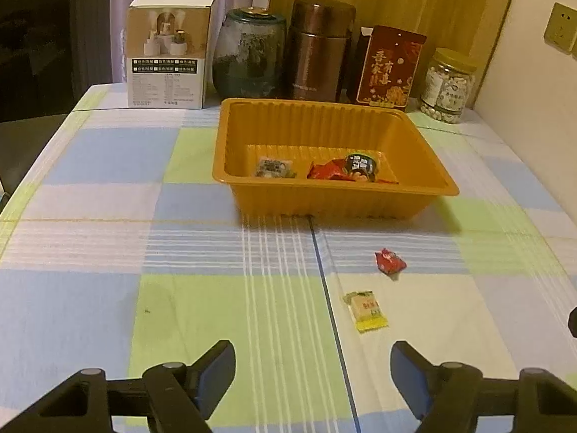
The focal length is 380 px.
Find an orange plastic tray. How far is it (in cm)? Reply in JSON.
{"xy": [425, 160], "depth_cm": 45.6}
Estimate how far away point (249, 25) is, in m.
0.51
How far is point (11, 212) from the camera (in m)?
0.34
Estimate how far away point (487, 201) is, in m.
0.52
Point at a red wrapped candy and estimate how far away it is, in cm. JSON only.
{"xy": [390, 260], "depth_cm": 38.2}
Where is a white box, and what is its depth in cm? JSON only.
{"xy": [169, 54], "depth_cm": 49.4}
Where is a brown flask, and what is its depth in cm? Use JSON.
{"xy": [322, 49], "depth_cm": 56.7}
